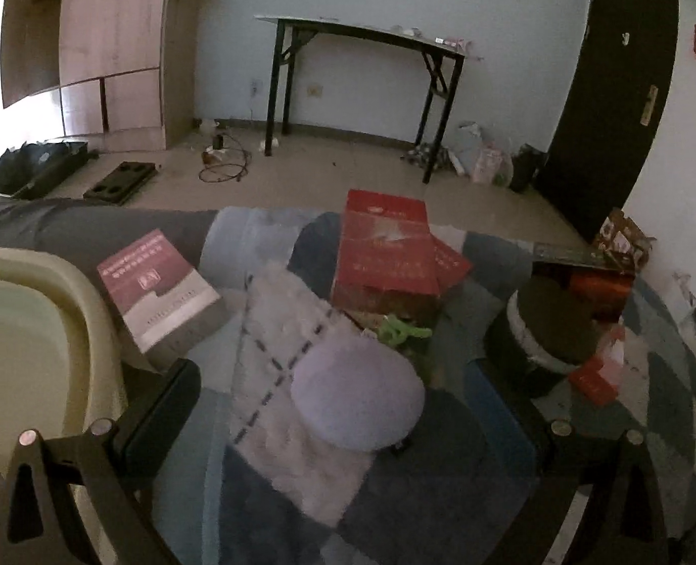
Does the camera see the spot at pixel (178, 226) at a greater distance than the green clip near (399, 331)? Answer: yes
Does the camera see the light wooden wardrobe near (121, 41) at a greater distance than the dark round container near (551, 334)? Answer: yes
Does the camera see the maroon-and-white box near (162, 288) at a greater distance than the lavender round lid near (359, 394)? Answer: yes
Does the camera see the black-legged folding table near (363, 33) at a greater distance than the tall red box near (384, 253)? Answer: yes
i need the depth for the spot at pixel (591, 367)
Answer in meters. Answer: 0.181 meters or so.
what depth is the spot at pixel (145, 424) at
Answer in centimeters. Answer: Roughly 6.4 centimeters from the viewpoint.
